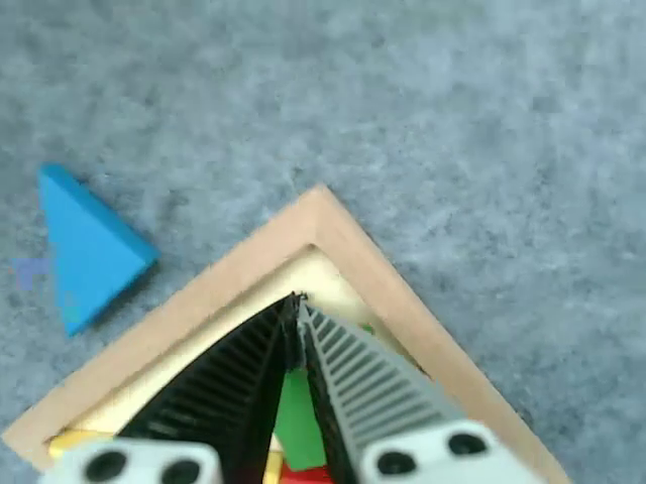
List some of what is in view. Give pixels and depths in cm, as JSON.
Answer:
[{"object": "blue triangle", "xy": [89, 247], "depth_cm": 11.3}]

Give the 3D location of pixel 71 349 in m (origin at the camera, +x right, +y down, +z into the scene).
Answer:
(-0.073, 0.031, 0.133)

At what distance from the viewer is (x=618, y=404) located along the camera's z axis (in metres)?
0.13

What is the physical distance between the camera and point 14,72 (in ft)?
0.36

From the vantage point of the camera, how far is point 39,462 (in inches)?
5.40

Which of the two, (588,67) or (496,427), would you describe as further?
(496,427)

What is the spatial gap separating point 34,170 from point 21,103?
1.7 centimetres

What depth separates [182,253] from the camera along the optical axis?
0.12 meters

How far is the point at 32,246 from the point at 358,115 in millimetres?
93

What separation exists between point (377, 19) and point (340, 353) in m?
0.07

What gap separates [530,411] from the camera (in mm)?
133

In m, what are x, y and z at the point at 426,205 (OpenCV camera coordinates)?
(0.026, -0.010, 0.115)

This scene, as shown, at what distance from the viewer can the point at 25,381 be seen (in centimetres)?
13.8

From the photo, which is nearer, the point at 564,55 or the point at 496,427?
the point at 564,55

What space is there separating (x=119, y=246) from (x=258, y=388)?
1.99 inches

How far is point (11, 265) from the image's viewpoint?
12.5 centimetres

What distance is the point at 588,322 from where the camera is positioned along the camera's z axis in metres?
0.12
